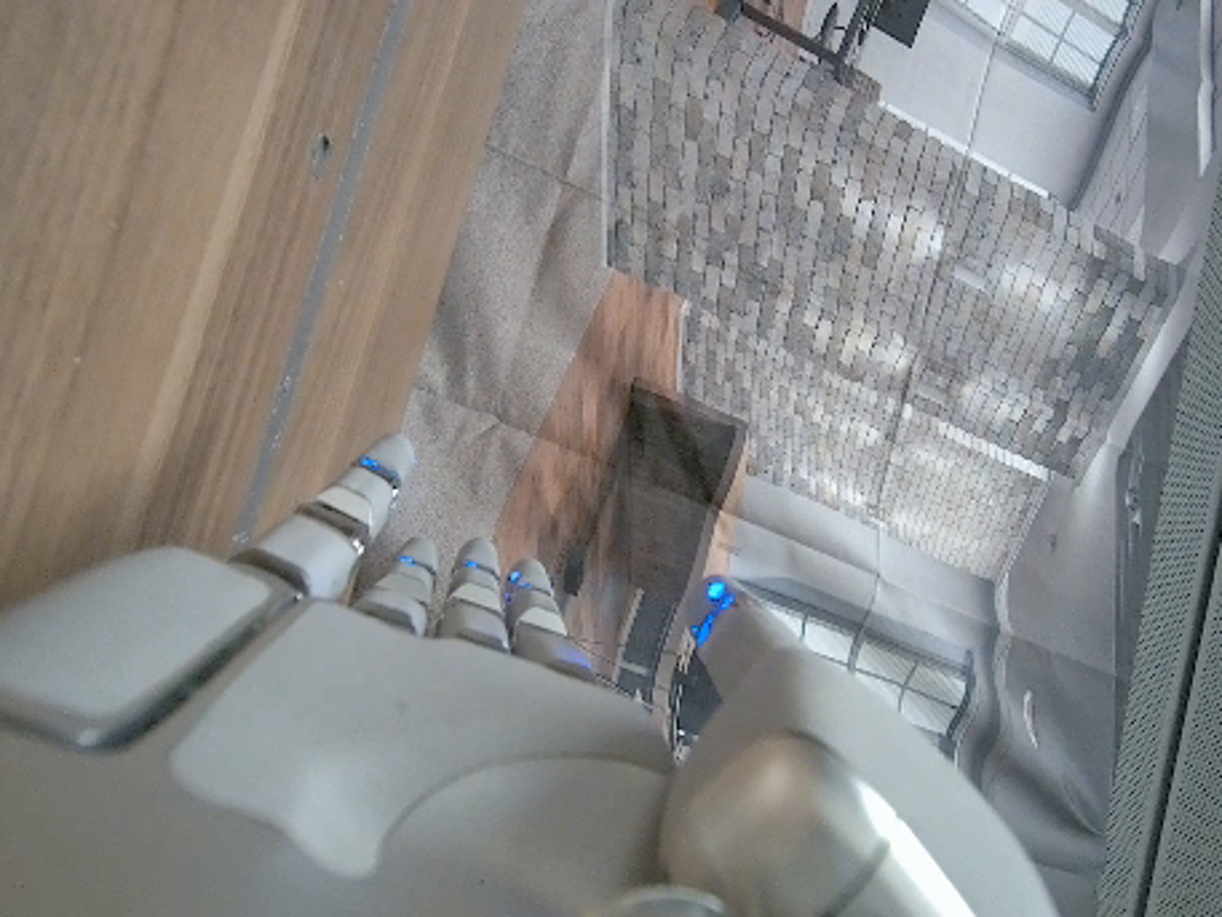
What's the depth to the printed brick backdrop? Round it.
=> 64cm
